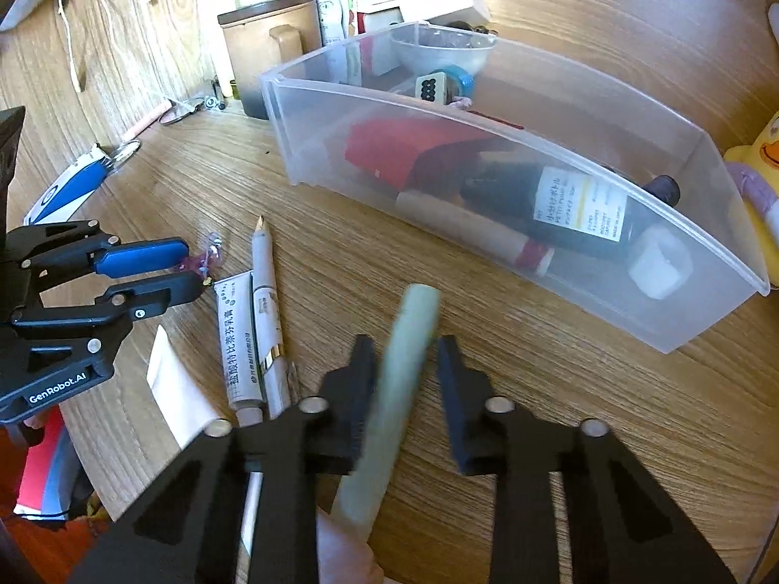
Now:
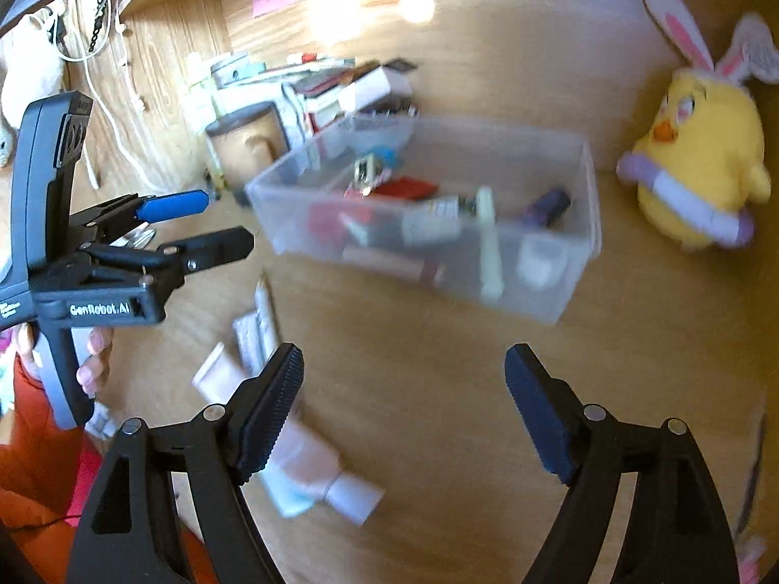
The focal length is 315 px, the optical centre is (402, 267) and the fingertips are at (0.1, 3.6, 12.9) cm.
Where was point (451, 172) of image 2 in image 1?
[537, 122]
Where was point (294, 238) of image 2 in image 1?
[321, 162]
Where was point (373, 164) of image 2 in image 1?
[445, 83]
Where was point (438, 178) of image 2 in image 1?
[522, 124]
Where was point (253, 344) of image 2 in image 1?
[242, 326]
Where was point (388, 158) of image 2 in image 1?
[463, 81]
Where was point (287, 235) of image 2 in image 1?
[310, 156]
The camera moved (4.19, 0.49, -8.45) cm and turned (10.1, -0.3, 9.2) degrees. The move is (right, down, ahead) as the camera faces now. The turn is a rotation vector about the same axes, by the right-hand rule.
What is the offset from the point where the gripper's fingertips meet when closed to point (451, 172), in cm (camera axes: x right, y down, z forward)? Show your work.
Match in image 1: (537, 122)
Lens distortion: too large to triangulate
Depth ~ 32.3 cm
Right of the camera ~ 5.2 cm
Down from the camera ~ -10.1 cm
Offset = (right, down, depth) - fingertips = (5.2, -10.1, 32.3) - (0.1, 3.6, 12.9) = (5.1, -13.7, 19.4) cm
Would the fingertips close on that exact spot? no
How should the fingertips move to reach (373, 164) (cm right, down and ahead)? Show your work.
Match in image 1: (445, 83)
Lens distortion: large, but it mostly cancels out here
Without the rotation = (445, 83) rotated by (-10.1, 0.3, -9.2) degrees = (420, 147)
Parallax in x = 420 - 373 = 47 px
Pixels from centre = 420 - 402 = 18 px
Depth = (focal length * move right - pixels from centre * move ahead) / parallax = (315 * 4.19 - 18 * (-8.45)) / 47 = (1319.85 - (-152.1)) / 47 = 1471.95 / 47 = 31.3 cm
Right of the camera ~ -3.0 cm
Down from the camera ~ -10.7 cm
Offset = (right, down, depth) - fingertips = (-3.0, -10.7, 31.3) - (0.1, 3.6, 12.9) = (-3.1, -14.3, 18.4) cm
Would the fingertips close on that exact spot? no
